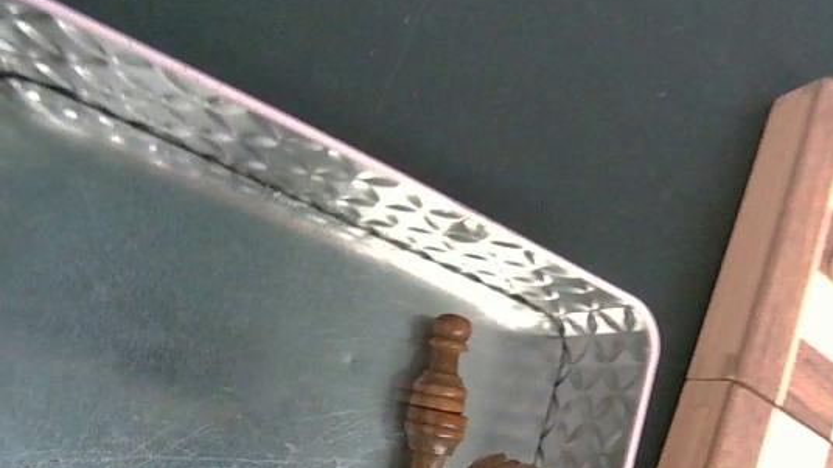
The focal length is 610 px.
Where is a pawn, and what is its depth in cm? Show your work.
Location: (437, 422)
Endpoints: (409, 401), (463, 405)
Size in pixels = sqrt((463 - 409)^2 + (405 - 401)^2) = 54 px
Real size: about 1.5 cm
Depth = focal length * real size / size in pixels = 610 * 1.5 / 54 = 16.9 cm
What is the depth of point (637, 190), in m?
0.231
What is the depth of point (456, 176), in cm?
19.6
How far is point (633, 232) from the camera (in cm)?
22.8
